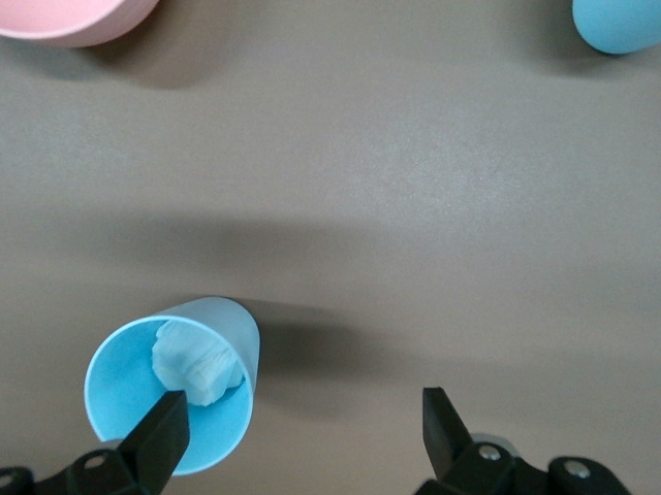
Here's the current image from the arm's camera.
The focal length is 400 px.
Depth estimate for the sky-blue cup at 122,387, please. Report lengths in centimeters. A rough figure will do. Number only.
21
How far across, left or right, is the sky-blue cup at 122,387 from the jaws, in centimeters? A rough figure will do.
left: 10
